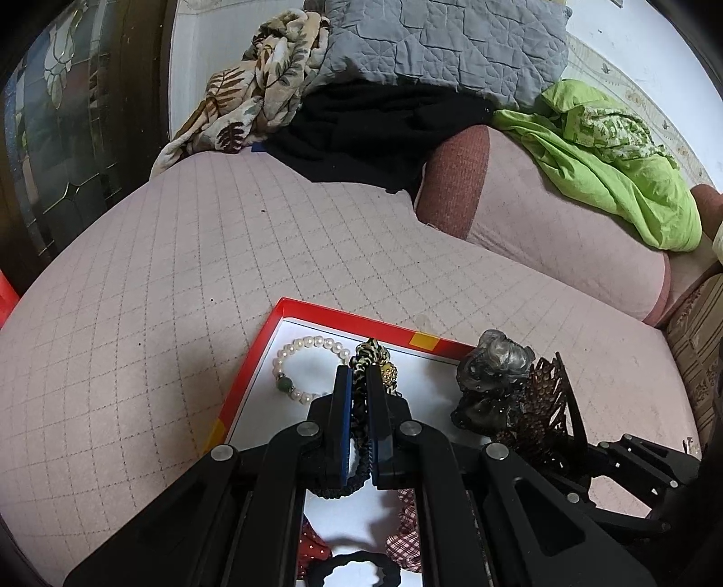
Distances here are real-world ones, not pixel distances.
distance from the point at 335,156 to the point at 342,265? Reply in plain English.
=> Estimated: 27.7 centimeters.
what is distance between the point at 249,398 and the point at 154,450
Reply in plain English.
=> Somewhere around 9.3 centimeters.
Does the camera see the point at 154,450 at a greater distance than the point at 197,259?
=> No
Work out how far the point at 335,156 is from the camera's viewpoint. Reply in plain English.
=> It's roughly 47.9 centimeters from the lens.
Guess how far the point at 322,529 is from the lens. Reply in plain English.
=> Estimated at 13.6 centimeters.
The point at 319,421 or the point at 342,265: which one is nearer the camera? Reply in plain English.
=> The point at 319,421 is the nearer one.
